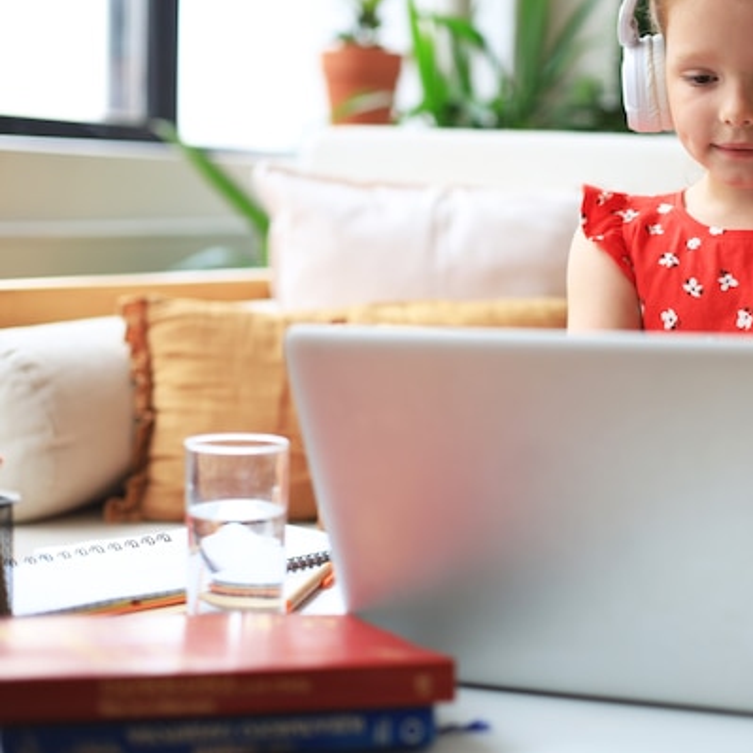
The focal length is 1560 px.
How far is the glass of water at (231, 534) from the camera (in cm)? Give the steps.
Opposite edges: (234, 432), (234, 607)
True size ≈ 12.1 cm
Size in the image = 607 - 432 = 175 px
Depth = focal length × true size / size in the image = 1560 × 12.1 / 175 = 107.9 cm
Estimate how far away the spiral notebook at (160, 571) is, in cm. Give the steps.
Opposite edges: (13, 587), (328, 547)
True size ≈ 25.2 cm
Size in the image = √((328 - 13)² + (587 - 547)²) = 318 px
Depth = focal length × true size / size in the image = 1560 × 25.2 / 318 = 123.6 cm
